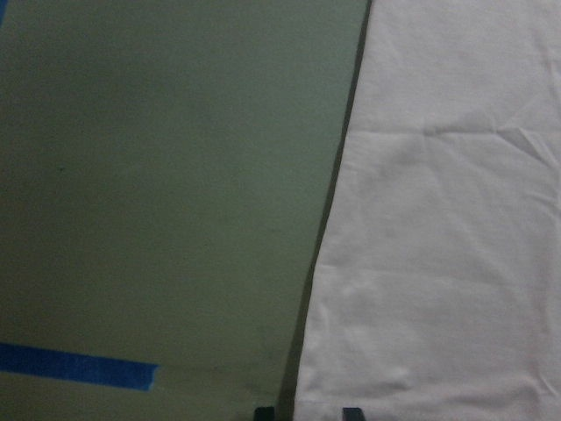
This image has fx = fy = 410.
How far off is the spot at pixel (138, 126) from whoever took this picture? 6.5 in
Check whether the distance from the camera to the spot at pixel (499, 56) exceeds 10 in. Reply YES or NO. NO
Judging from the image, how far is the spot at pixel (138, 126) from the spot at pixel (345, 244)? 3.9 in
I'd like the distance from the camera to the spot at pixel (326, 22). 7.2 in
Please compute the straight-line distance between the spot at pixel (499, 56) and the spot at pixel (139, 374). 8.3 in
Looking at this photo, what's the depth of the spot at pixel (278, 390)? 6.4 in
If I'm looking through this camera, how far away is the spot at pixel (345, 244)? 6.8 in
